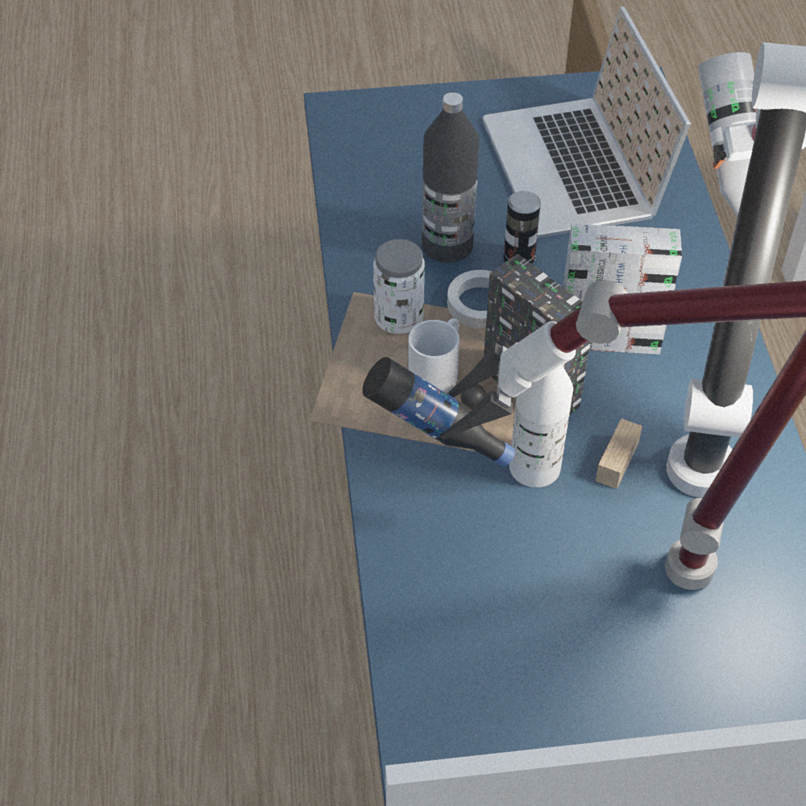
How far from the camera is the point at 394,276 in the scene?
2.127 metres

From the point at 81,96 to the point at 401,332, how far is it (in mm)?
2055

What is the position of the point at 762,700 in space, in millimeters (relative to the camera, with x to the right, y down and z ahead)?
(475, 393, 1831)

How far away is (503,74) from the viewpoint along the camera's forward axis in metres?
3.974

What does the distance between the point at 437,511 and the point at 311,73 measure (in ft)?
7.435

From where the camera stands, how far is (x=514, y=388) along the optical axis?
1.744 metres

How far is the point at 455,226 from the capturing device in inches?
89.39

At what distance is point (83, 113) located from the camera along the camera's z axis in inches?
152.11

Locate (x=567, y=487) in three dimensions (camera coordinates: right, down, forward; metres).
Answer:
(0.242, 0.124, 2.046)

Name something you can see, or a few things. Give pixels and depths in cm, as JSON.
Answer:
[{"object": "bottle", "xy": [541, 430], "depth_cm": 193.6}]

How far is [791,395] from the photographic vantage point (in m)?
1.598

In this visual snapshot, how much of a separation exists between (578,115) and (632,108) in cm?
14.9

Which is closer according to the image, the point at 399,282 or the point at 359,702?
the point at 399,282

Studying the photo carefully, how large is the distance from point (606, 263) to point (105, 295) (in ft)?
5.642

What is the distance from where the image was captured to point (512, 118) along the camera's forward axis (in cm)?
254.9

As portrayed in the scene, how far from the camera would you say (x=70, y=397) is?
3.226 metres

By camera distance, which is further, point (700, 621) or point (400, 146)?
point (400, 146)
